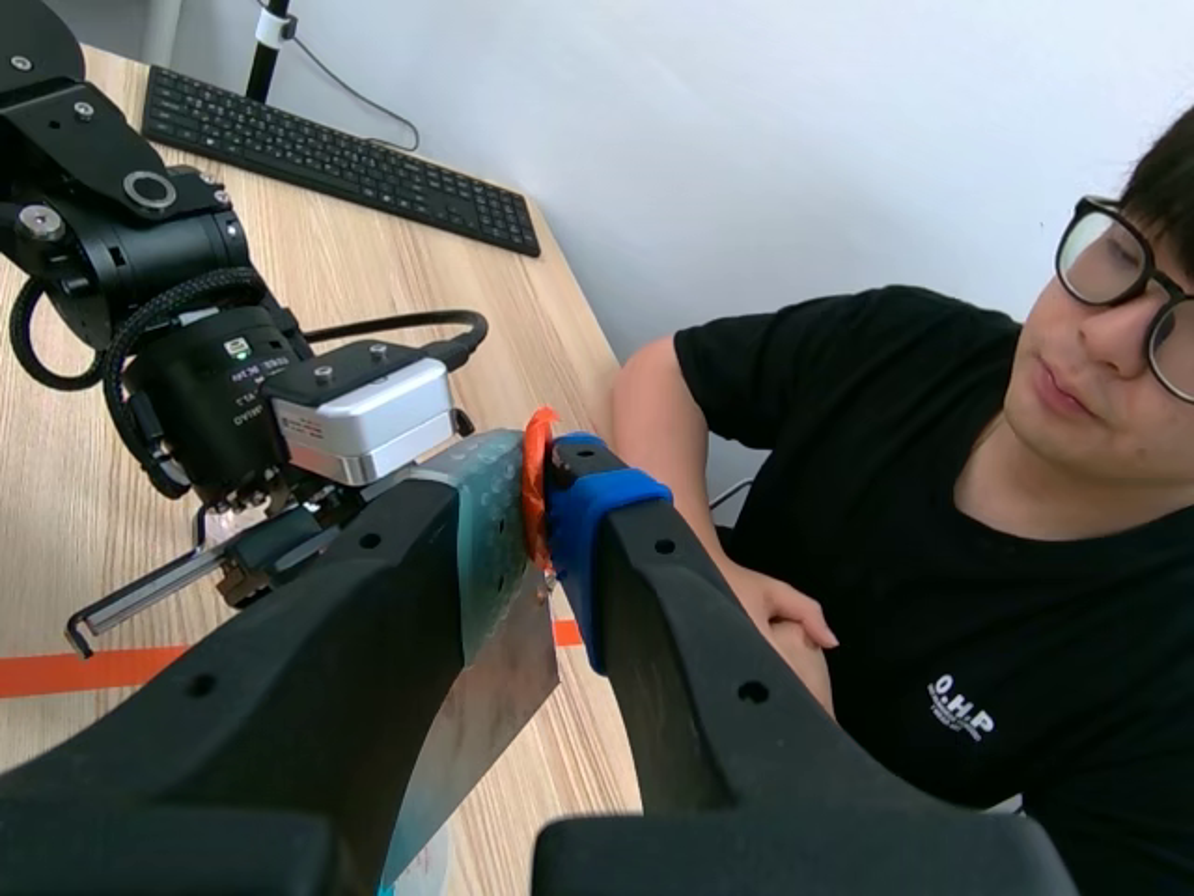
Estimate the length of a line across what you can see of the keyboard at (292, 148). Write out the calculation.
Real span ≈ 40.9 cm
Opposite edges: (147, 100), (532, 229)
Apparent span = sqrt((532 - 147)^2 + (229 - 100)^2) = 406 px
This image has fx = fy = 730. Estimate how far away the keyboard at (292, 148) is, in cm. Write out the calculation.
Distance from the camera = focal length * real span / apparent span = 730 * 40.9 / 406 = 73.5 cm
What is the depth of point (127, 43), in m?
0.976
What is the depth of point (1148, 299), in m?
0.379
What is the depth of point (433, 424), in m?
0.231
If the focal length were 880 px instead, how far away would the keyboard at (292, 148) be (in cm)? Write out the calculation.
Distance from the camera = focal length * real span / apparent span = 880 * 40.9 / 406 = 88.7 cm
